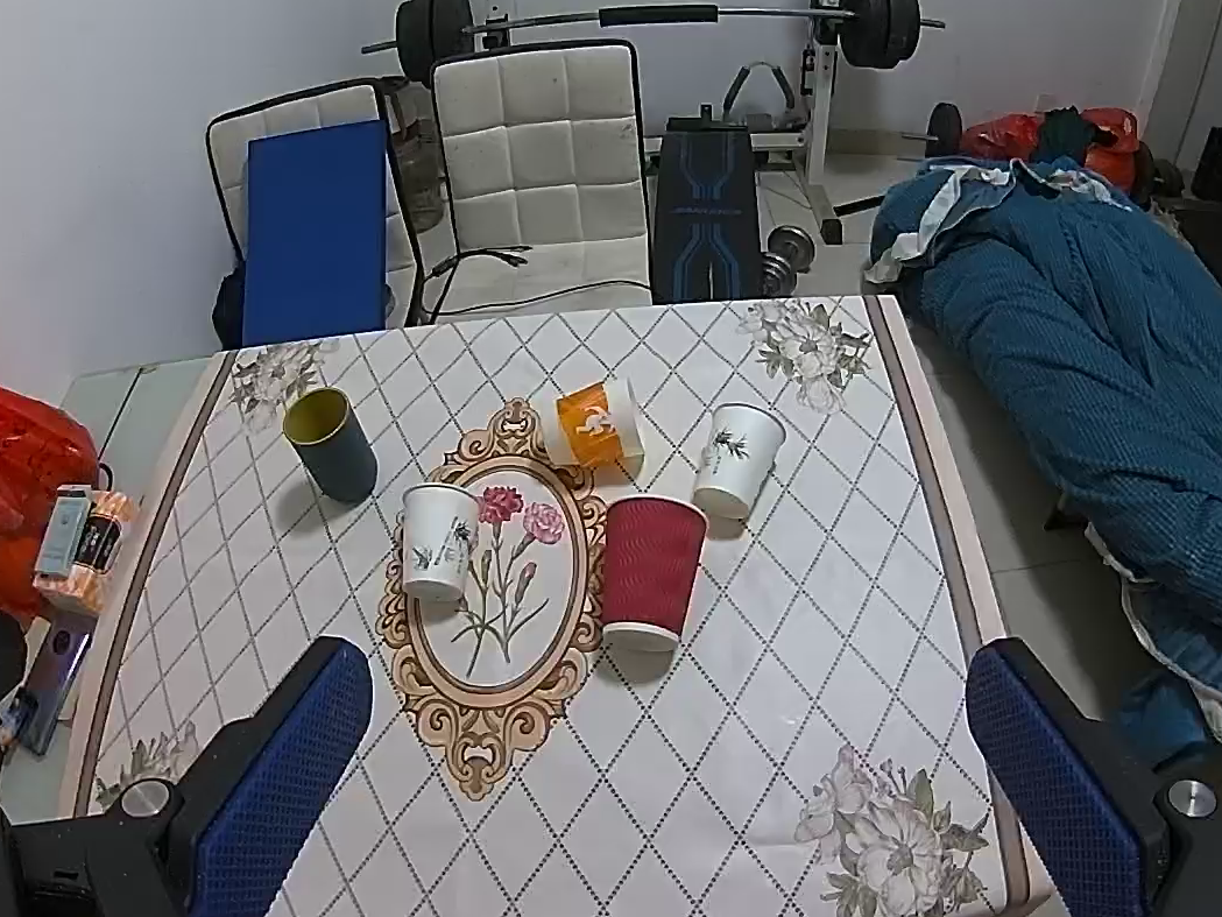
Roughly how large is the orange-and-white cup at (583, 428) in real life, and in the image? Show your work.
Actual span ≈ 9.3 cm
Endpoints: (542, 439), (636, 416)
Span in pixels = sqrt((636 - 542)^2 + (439 - 416)^2) = 97 px
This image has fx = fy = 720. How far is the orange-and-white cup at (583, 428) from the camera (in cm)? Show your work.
Depth = focal length * actual span / span in pixels = 720 * 9.3 / 97 = 69.0 cm
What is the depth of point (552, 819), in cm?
49.4
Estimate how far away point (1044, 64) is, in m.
2.227
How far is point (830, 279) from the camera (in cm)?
203.7
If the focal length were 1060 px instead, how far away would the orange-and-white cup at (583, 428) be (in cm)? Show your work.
Depth = focal length * actual span / span in pixels = 1060 * 9.3 / 97 = 101.6 cm
